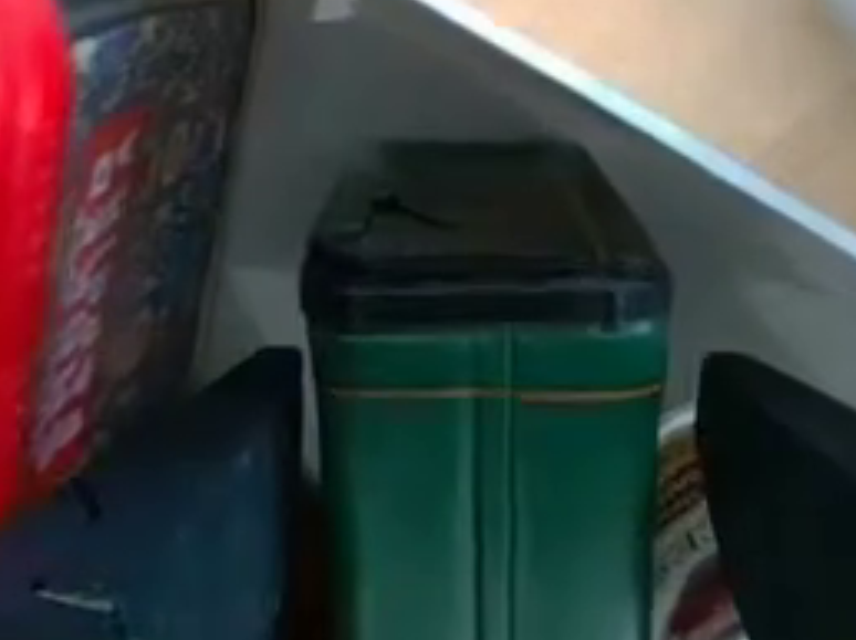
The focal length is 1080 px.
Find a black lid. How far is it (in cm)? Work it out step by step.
Position in the image: (472, 233)
Edge pixels: (315, 239), (643, 229)
Size in the image = sqrt((643 - 315)**2 + (239 - 229)**2) = 328 px
Physical size ~ 2.9 cm
Depth = focal length * physical size / size in the image = 1080 * 2.9 / 328 = 9.5 cm
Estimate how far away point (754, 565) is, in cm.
9.1
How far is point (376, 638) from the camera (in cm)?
8.9
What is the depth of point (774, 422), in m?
0.087
